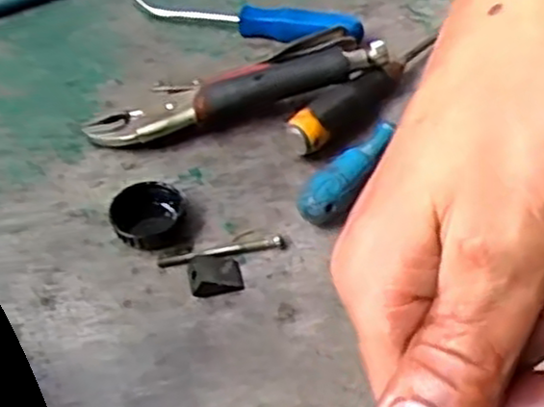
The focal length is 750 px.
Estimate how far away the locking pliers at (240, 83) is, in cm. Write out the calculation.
Edges: (82, 129), (385, 44)
Real span parallel to the image plane ≈ 23.0 cm
Span in the image = √((385 − 82)² + (129 − 44)²) = 315 px
Depth = focal length × real span ÷ span in the image = 750 × 23.0 ÷ 315 = 54.8 cm
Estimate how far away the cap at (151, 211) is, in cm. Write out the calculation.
Edges: (108, 212), (185, 212)
Real span parallel to the image plane ≈ 4.8 cm
Span in the image = 185 − 108 = 77 px
Depth = focal length × real span ÷ span in the image = 750 × 4.8 ÷ 77 = 46.8 cm
